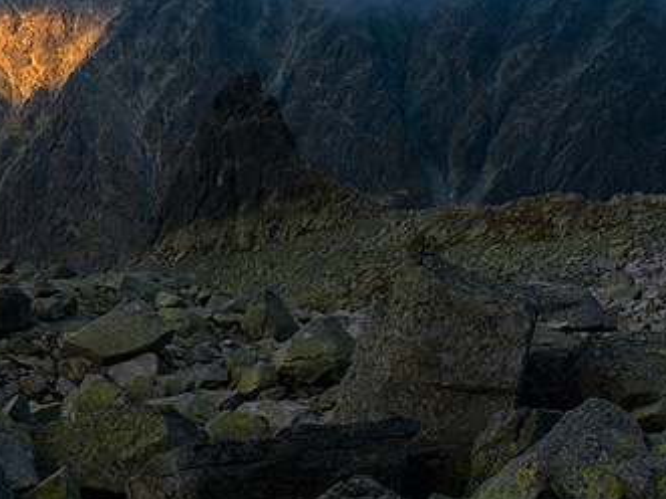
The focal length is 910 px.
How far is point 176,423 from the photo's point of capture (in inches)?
323

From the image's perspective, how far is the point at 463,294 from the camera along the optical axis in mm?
8446

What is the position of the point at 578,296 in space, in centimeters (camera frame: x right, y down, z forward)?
(330, 64, 1193)

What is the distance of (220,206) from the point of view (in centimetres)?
6012

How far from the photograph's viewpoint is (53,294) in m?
17.2

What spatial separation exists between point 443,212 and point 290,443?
3547 centimetres

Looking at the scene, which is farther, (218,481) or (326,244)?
(326,244)

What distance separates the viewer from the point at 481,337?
27.5 ft

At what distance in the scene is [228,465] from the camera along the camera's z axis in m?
6.76

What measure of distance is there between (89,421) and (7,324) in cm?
604

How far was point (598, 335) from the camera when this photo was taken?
9824mm

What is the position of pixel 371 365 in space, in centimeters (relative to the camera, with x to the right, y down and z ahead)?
(39, 111, 892)

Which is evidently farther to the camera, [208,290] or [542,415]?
[208,290]

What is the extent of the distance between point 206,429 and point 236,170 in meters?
51.6

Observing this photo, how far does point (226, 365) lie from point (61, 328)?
290cm

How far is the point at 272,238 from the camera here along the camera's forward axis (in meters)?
54.9

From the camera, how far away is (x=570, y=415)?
22.8 feet

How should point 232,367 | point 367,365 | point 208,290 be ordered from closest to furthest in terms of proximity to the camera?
point 367,365, point 232,367, point 208,290

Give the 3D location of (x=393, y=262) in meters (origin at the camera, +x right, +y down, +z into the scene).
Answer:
(2.71, 0.54, 39.67)

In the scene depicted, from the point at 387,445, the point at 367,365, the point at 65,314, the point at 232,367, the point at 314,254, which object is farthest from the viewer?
the point at 314,254

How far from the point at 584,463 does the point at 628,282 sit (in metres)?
17.6

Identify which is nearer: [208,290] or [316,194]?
[208,290]

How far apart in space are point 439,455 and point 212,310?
31.5 ft
